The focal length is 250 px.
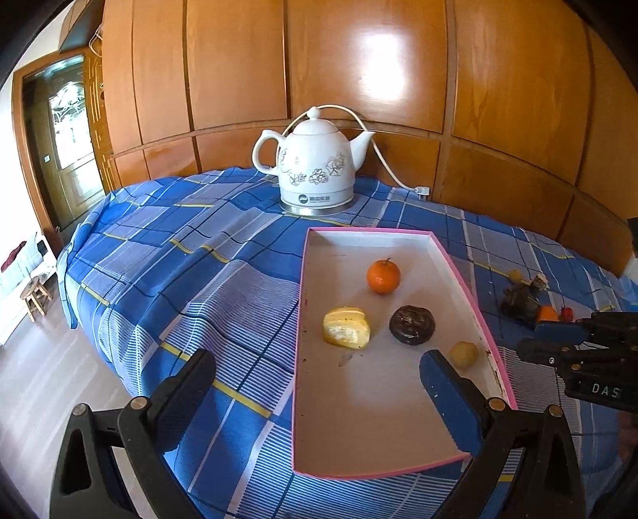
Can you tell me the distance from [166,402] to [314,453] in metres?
0.137

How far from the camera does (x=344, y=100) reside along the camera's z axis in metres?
0.461

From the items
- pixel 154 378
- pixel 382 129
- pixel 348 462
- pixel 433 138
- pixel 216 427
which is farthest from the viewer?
pixel 382 129

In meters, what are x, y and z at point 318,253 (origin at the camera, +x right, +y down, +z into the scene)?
(0.002, -0.035, 0.342)

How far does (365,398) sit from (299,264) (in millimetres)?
199

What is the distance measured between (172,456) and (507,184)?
747 mm

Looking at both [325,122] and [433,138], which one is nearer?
[325,122]

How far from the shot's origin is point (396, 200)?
0.499m

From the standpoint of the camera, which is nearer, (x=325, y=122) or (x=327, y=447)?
(x=327, y=447)

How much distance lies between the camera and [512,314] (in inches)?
9.68

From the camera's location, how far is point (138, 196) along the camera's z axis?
0.607 m

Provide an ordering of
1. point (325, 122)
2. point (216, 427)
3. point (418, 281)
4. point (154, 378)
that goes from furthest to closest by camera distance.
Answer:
1. point (325, 122)
2. point (418, 281)
3. point (154, 378)
4. point (216, 427)

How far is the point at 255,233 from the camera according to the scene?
1.285 ft

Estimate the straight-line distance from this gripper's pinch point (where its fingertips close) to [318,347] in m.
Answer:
0.104

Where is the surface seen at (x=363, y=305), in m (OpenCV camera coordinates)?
(0.052, 0.030, 0.271)

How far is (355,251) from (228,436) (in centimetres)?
28.1

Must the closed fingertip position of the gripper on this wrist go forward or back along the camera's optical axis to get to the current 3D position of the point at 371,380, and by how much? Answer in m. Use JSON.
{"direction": "forward", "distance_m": 0.071}

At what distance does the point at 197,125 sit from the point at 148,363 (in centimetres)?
77.1

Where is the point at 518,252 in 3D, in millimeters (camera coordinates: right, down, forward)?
(405, -53, 368)

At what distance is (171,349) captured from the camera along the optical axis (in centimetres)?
22.8

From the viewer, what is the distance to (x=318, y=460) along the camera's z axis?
0.148 m

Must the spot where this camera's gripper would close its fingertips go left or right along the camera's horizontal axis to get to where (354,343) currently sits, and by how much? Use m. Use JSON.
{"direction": "right", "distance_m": 0.035}

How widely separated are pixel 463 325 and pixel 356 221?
256 mm

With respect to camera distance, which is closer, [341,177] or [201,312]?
[201,312]

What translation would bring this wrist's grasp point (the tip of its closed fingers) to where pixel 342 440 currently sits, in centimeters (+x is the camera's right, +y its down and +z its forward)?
(2.0, 9.2, 3.1)

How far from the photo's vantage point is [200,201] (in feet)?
1.752

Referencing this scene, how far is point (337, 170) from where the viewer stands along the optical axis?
0.400m
